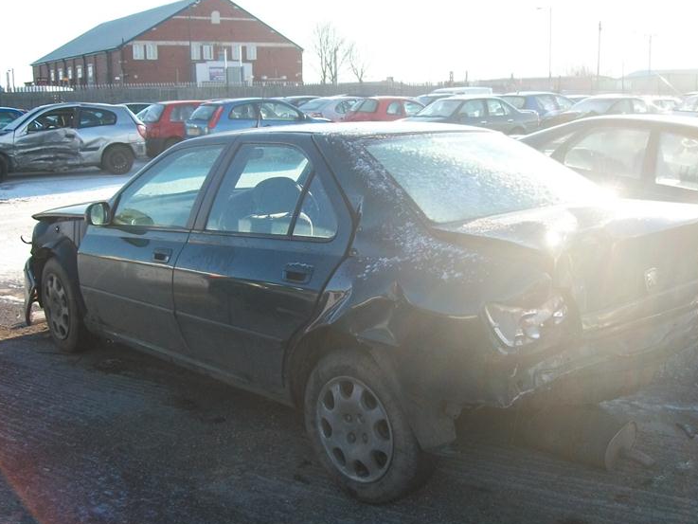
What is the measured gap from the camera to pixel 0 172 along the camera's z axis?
55.7 ft

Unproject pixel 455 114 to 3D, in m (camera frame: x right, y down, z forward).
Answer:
(2.50, -3.49, 19.23)

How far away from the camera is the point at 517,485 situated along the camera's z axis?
3631mm

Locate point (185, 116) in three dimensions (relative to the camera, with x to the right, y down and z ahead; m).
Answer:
(-4.38, -3.90, 21.87)

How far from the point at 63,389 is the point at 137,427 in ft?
2.92

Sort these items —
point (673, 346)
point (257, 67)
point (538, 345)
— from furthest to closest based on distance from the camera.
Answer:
point (257, 67) → point (673, 346) → point (538, 345)

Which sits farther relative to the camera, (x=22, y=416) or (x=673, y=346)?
(x=22, y=416)

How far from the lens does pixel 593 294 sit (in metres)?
3.30

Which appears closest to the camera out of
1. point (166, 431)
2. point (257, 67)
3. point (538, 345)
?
point (538, 345)

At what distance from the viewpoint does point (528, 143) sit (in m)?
7.70

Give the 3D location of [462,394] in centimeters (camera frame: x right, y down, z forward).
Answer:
(43, 50, 306)

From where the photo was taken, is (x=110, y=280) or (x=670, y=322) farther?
(x=110, y=280)

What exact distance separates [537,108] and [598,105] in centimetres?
178

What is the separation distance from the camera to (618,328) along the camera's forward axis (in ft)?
11.1

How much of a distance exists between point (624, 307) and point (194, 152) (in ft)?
8.24

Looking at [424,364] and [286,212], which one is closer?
[424,364]

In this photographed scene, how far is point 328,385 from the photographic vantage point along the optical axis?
355 centimetres

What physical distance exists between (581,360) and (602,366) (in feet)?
0.48

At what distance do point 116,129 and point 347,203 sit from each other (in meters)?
15.9

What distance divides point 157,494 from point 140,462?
357 mm

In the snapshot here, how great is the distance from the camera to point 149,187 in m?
4.94

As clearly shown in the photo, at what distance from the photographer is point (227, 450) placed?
13.3 ft

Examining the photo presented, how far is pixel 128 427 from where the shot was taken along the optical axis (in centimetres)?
437
